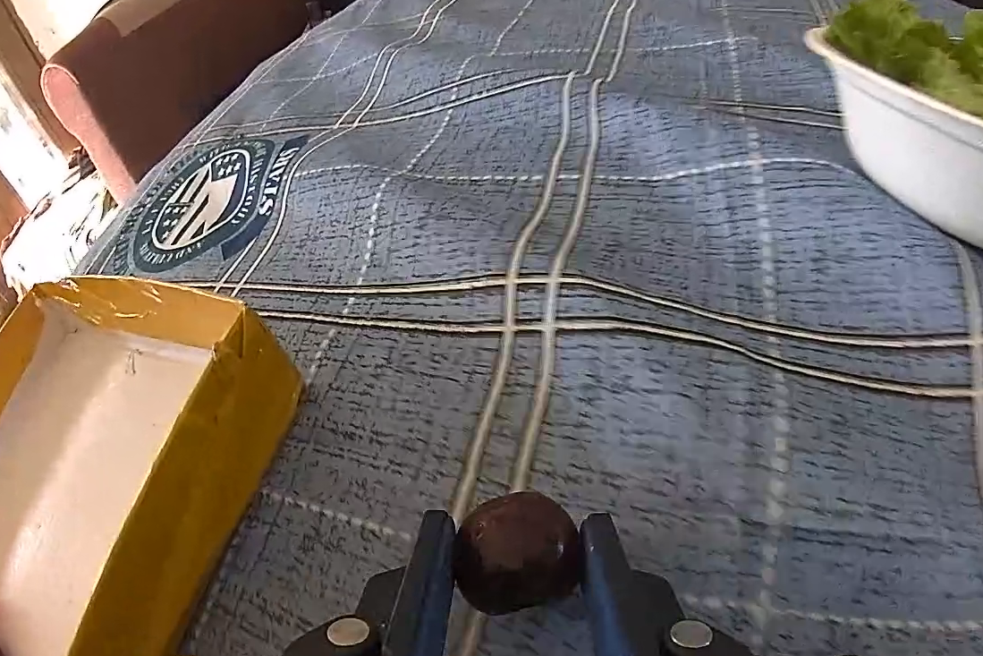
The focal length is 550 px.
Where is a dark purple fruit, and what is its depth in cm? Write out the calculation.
Location: (517, 549)
Opposite edges: (500, 497), (529, 607)
Size in the image = √((529 - 500)² + (607 - 497)²) = 114 px
Actual size ≈ 2.5 cm
Depth = focal length × actual size / size in the image = 550 × 2.5 / 114 = 12.1 cm
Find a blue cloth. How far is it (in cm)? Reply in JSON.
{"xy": [556, 225], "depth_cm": 19.5}
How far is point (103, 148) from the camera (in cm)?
92.5
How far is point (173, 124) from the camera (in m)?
1.034
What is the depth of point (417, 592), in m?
0.090
